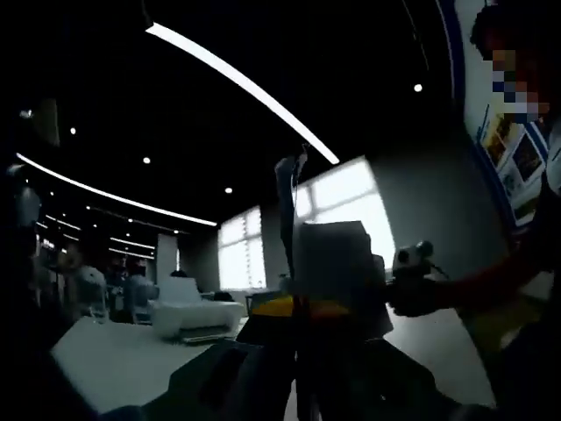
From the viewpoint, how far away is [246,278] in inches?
142.05

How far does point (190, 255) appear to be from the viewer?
17.696 ft

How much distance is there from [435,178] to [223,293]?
3.997m

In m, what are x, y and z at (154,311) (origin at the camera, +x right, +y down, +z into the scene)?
(-0.508, 0.360, 0.442)

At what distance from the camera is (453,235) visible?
1.685 m

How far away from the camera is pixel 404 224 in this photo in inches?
85.47

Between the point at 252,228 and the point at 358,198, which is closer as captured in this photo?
the point at 358,198

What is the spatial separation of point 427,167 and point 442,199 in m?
0.512

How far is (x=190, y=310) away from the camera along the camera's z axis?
56.6 centimetres

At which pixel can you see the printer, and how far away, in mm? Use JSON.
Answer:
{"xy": [195, 318], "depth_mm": 579}

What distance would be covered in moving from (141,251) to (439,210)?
743.9 cm

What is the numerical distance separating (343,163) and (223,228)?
339.2 cm

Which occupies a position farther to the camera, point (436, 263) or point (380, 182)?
point (380, 182)

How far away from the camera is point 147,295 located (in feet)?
5.044

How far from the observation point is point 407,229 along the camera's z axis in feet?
6.978

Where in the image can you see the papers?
(337, 263)

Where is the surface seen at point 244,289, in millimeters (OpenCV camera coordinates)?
(-1076, 1642, 3534)

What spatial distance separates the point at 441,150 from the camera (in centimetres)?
198.9

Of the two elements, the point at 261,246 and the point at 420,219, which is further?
the point at 261,246
